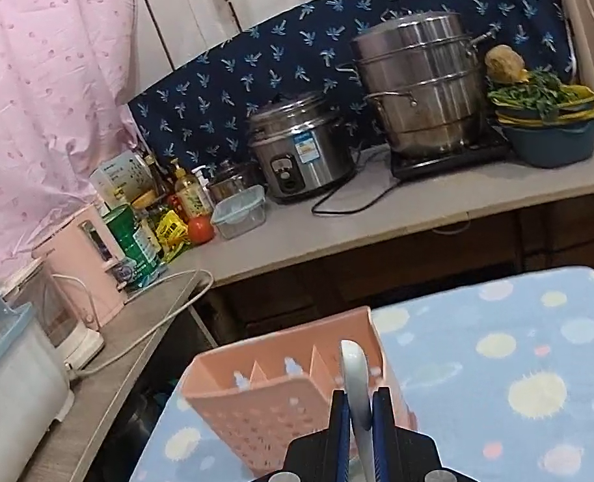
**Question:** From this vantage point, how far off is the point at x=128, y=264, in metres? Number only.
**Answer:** 0.970

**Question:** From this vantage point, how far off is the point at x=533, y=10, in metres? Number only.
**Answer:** 0.864

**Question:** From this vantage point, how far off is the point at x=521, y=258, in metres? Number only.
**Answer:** 0.834

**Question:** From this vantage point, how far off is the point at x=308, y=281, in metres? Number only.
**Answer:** 0.956

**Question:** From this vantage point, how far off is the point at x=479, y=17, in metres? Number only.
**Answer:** 0.992

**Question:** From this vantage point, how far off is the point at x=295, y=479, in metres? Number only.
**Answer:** 0.069

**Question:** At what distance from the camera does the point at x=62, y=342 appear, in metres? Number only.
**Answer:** 0.704

